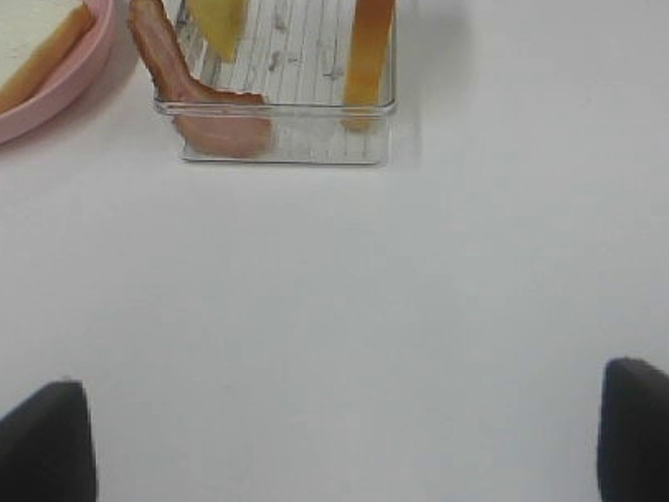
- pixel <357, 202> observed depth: 0.457m
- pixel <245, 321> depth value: 0.412m
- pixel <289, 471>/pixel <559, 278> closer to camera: pixel <289, 471>
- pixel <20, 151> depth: 0.483m
